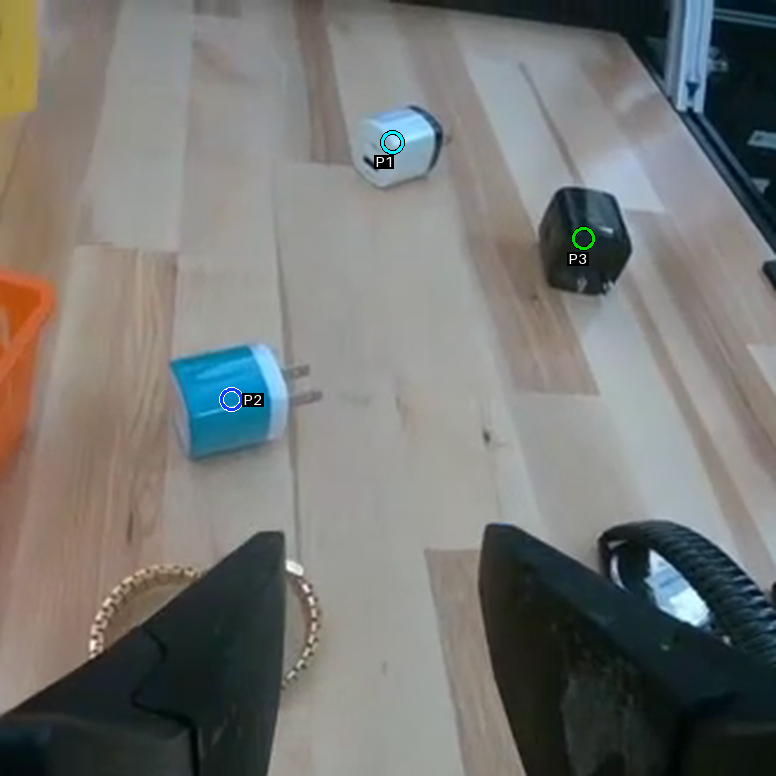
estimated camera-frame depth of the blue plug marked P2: 25.0 centimetres
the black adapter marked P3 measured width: 4.2 centimetres
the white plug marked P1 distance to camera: 36.6 centimetres
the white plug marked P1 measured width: 4.7 centimetres
